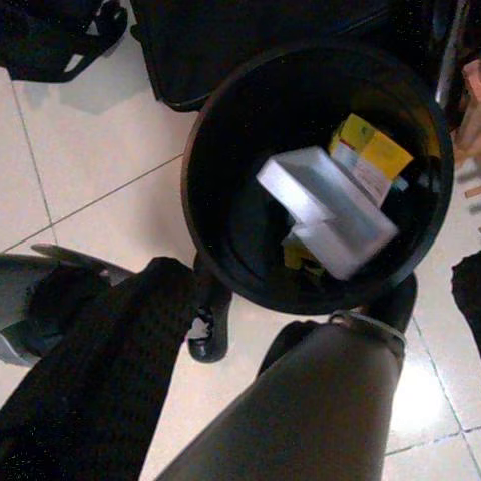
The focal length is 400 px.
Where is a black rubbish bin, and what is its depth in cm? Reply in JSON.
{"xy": [304, 80], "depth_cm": 41.6}
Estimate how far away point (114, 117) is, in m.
0.696
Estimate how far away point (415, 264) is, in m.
0.340
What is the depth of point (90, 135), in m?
0.704
